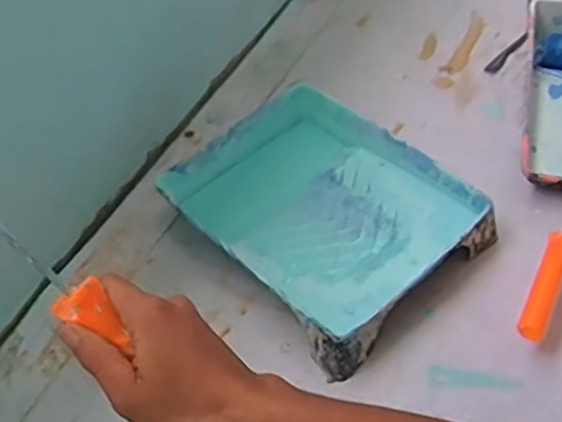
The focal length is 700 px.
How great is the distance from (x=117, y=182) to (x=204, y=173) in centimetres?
12.0

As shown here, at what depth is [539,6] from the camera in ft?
3.27

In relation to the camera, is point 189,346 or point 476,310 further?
point 476,310

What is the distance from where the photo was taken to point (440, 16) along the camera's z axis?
3.889ft

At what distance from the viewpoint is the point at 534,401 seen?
0.70 metres

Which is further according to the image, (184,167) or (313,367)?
(184,167)

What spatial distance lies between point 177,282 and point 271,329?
5.34 inches

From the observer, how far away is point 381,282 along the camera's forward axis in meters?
0.79

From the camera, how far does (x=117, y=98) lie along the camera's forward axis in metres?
0.89

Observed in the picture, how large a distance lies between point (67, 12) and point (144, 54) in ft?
0.43

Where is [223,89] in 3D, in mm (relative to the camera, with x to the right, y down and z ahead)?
(-87, -184, 1054)

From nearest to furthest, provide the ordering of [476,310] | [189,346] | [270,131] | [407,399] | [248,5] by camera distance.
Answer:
[189,346]
[407,399]
[476,310]
[270,131]
[248,5]

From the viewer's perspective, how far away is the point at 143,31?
0.90 metres

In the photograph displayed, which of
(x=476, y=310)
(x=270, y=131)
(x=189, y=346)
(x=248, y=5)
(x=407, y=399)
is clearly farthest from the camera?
(x=248, y=5)

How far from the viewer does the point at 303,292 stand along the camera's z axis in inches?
31.01

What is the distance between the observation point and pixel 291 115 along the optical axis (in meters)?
0.98

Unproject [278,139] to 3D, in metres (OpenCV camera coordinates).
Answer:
(-0.003, -0.098, 0.961)

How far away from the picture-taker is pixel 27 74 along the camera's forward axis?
775 millimetres

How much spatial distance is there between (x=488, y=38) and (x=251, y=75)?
0.37 metres

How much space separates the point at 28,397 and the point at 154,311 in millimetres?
447

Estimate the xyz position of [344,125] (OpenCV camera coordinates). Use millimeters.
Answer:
(85, -115, 940)

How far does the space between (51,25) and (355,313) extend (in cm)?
46.6

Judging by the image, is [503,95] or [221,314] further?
[503,95]
